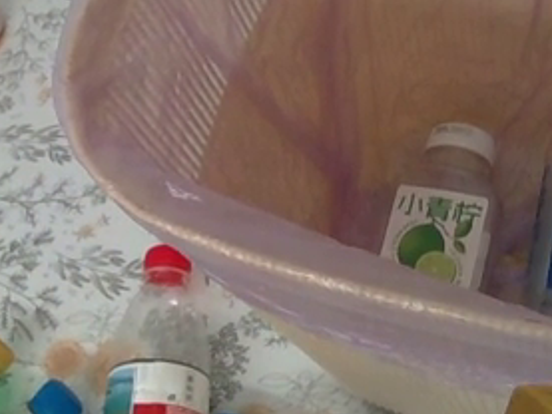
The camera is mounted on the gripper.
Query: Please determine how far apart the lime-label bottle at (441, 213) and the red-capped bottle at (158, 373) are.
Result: Approximately 18.7 cm.
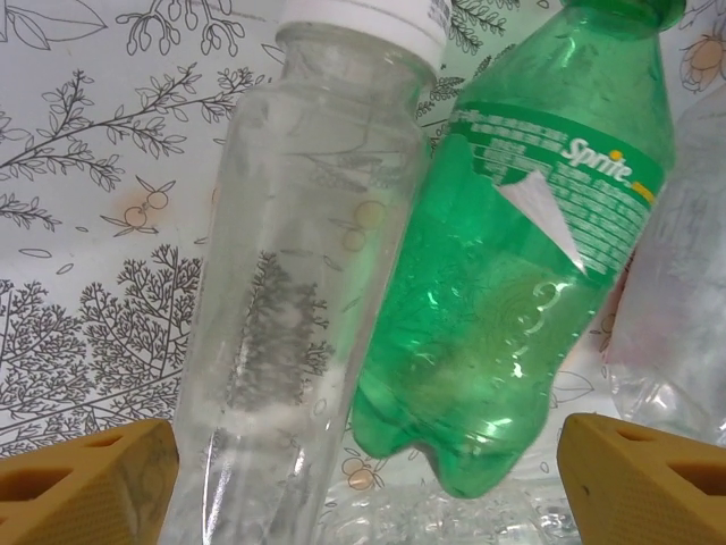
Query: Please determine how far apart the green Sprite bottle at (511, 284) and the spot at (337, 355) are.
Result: Approximately 8.0 cm.
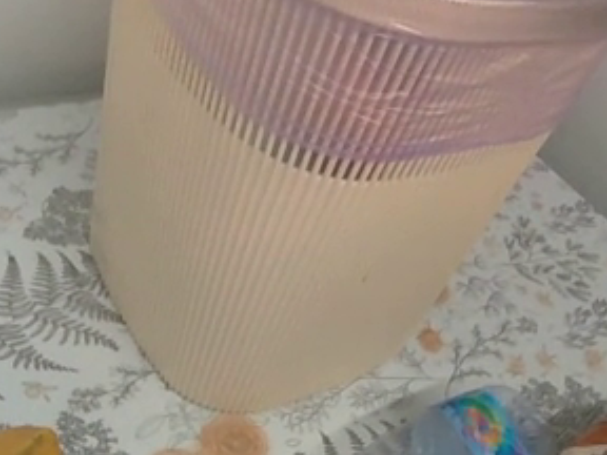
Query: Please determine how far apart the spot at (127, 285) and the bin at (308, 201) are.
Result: Approximately 17.1 cm.
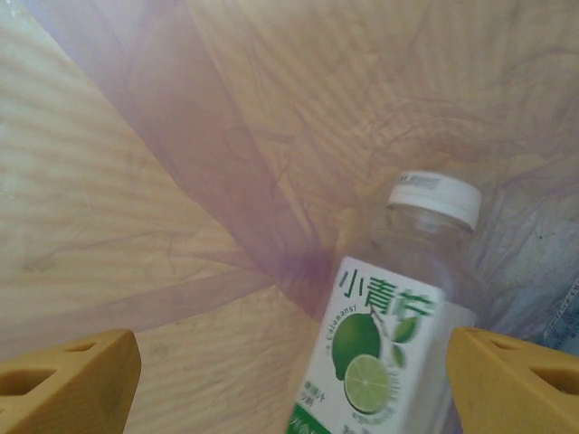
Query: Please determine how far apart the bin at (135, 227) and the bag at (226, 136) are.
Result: Approximately 3.8 cm.
